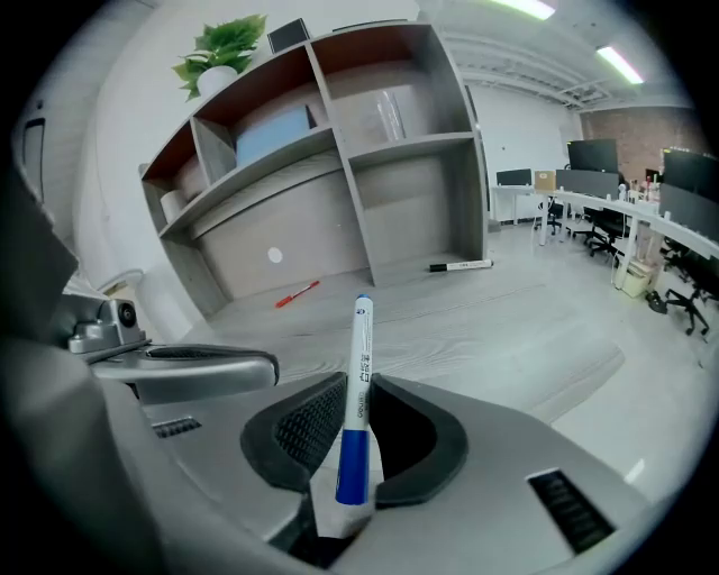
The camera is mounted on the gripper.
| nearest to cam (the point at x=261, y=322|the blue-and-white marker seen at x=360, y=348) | the blue-and-white marker seen at x=360, y=348 |
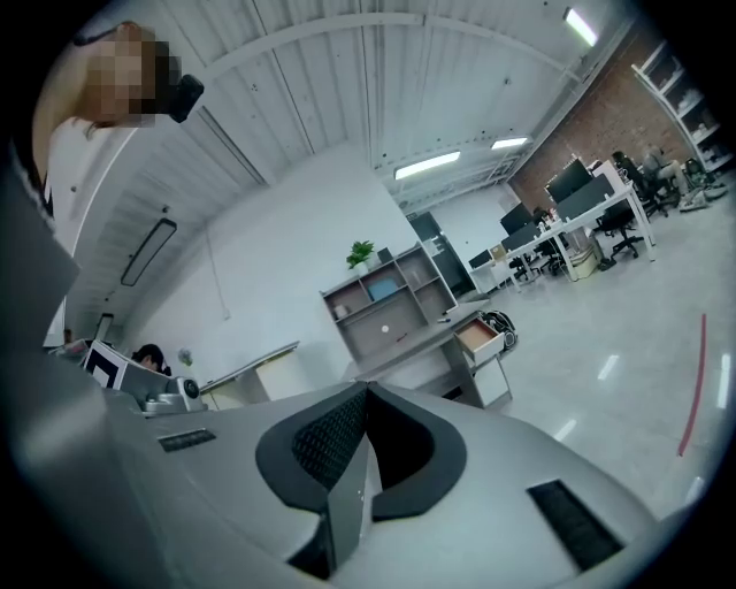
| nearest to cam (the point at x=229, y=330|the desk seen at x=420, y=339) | the desk seen at x=420, y=339 |
